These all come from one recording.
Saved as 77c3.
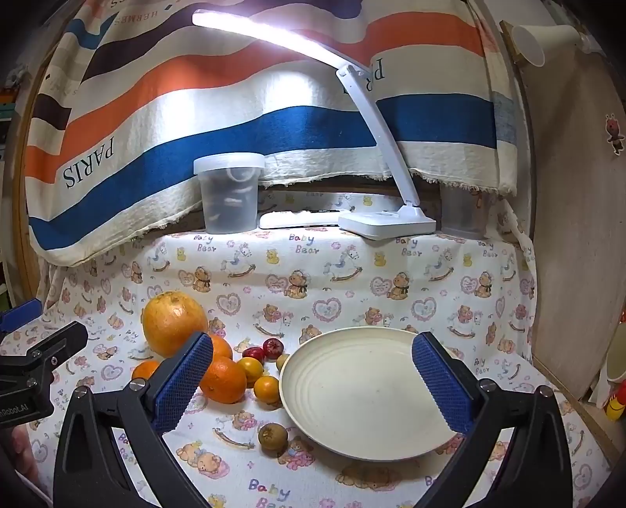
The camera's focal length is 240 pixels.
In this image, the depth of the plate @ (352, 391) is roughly 21.8 centimetres.
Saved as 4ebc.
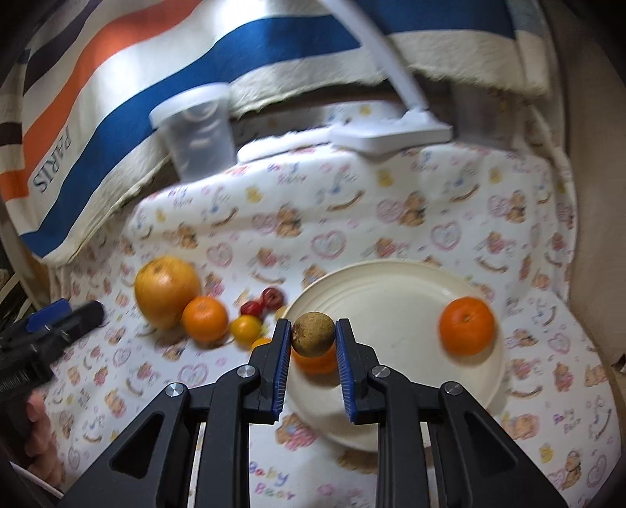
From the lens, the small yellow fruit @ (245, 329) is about 21.6 centimetres away.
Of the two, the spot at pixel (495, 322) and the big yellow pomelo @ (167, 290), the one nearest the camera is the spot at pixel (495, 322).
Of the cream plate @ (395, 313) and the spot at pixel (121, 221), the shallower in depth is the cream plate @ (395, 313).
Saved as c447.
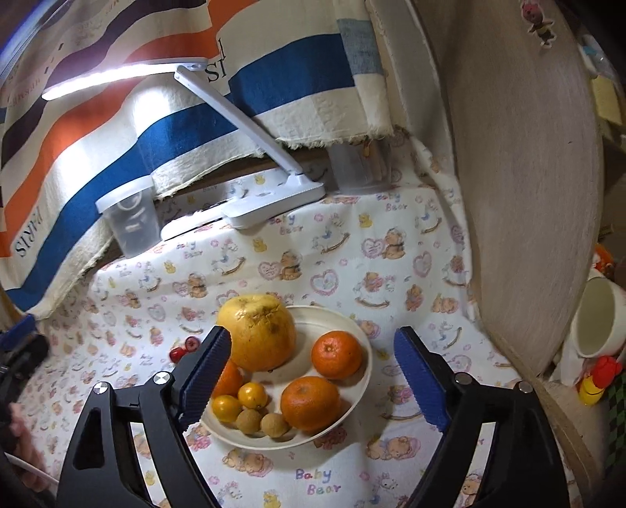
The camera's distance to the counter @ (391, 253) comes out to 28.2 centimetres.
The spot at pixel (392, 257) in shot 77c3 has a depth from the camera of 28.9 centimetres.
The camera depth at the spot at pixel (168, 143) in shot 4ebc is 22.3 centimetres.
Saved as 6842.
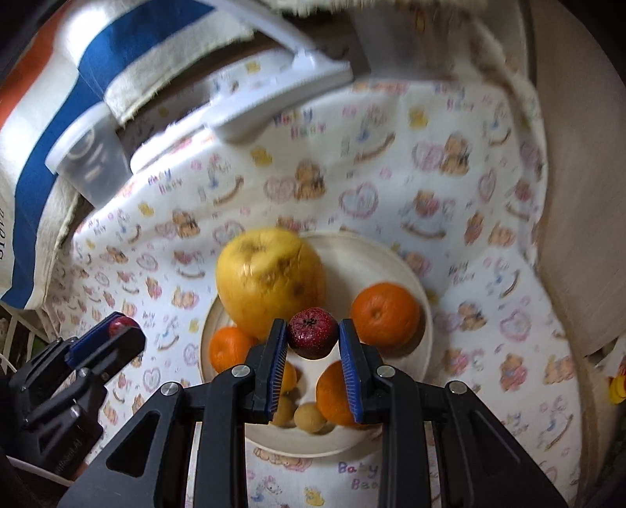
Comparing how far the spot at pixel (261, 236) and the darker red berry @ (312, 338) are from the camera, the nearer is the darker red berry @ (312, 338).
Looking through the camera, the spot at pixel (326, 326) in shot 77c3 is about 30.6 centimetres away.
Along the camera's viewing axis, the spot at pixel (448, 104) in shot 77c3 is 20.4 centimetres out.
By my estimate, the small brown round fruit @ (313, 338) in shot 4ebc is 11.5 centimetres from the camera.
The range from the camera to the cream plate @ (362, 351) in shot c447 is 22.4 centimetres.
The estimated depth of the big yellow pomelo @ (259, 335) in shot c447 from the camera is 21.5 centimetres.
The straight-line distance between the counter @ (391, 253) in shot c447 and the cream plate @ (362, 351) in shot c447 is 12.5 centimetres.
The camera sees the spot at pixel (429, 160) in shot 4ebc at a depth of 20.1 centimetres.
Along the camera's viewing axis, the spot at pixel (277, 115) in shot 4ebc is 29.3 centimetres out.
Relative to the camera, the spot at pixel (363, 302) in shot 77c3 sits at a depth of 30.1 centimetres.
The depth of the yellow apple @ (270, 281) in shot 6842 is 15.2 centimetres.
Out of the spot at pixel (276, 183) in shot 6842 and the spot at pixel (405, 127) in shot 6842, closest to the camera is the spot at pixel (405, 127) in shot 6842.
